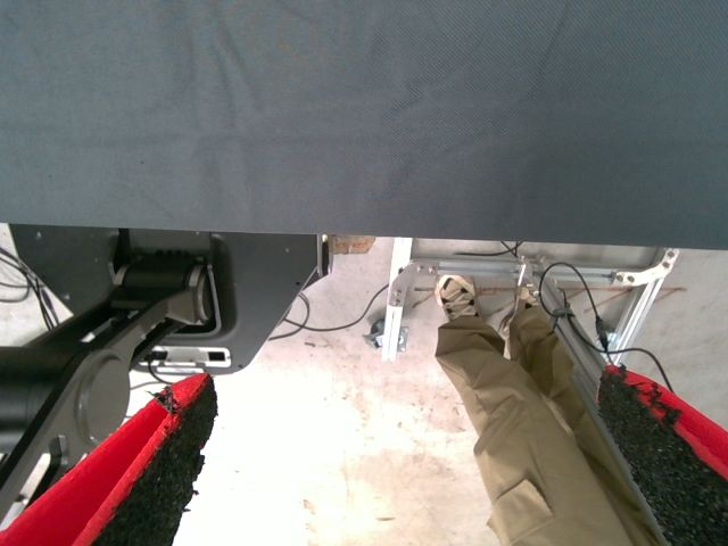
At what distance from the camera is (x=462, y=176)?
0.781ft

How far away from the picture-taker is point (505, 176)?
0.239m

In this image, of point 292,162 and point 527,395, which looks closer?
point 292,162

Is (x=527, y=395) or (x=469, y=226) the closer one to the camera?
(x=469, y=226)

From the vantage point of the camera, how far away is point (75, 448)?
0.496 meters

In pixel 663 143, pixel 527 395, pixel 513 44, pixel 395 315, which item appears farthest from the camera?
pixel 395 315

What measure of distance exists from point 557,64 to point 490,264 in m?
1.083

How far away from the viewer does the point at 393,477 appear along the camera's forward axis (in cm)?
187.9

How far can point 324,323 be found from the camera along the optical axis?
57.55 inches

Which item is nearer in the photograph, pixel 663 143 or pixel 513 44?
pixel 513 44

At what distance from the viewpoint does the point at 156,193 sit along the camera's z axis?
23.9cm

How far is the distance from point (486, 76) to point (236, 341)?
96.1 cm

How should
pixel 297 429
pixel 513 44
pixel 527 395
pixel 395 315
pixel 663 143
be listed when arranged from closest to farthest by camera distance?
pixel 513 44
pixel 663 143
pixel 527 395
pixel 395 315
pixel 297 429

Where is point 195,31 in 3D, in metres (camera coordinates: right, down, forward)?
(-0.081, -0.109, 0.200)

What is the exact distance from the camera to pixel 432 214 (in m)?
0.249

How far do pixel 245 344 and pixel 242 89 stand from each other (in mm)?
917

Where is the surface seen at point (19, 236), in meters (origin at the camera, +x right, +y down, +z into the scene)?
(-0.761, -0.067, 0.937)

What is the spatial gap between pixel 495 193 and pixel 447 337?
1.025 m

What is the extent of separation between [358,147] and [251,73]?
6.3 cm

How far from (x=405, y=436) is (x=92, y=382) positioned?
4.688 feet

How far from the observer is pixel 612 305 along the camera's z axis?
138.3 cm

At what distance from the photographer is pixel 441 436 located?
1.760 meters

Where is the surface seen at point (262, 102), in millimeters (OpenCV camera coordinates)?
(-54, -82, 217)
